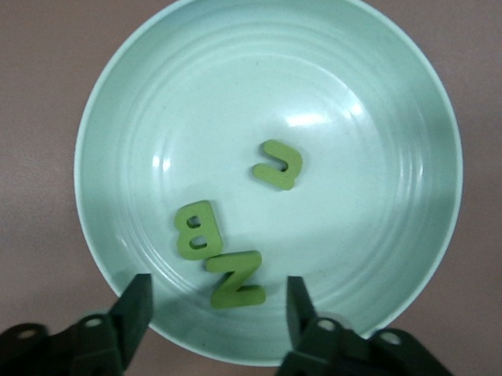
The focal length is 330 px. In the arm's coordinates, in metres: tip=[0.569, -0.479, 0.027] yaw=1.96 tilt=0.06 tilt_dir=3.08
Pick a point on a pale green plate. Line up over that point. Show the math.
Pale green plate: at (113, 110)
Spot straight below the gripper: (220, 284)
Gap right in the image: about -0.054 m
Gap up in the image: about 0.096 m
Image right, in the arm's axes = (cos(yaw), sin(yaw)) = (cos(1.96), sin(1.96)) = (-0.379, 0.925)
Image up, in the arm's axes = (-sin(yaw), cos(yaw)) = (-0.925, -0.379)
Move = gap right * image right + gap up * image up = -0.054 * (-0.379, 0.925) + 0.096 * (-0.925, -0.379) = (-0.068, -0.086) m
Goal = tip + move = (0.569, -0.479) + (-0.068, -0.086) = (0.501, -0.565) m
Length of the move = sqrt((-0.068)^2 + (-0.086)^2) = 0.110 m
Lined up to begin with (within 0.02 m)? 0.110 >= 0.02, so no
